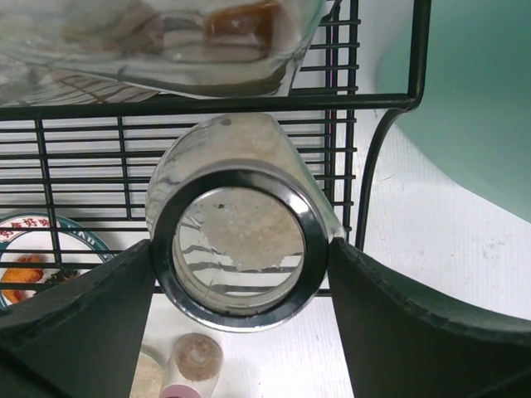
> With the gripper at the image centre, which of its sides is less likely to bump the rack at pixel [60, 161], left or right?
right
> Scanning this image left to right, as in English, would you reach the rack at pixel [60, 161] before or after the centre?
before
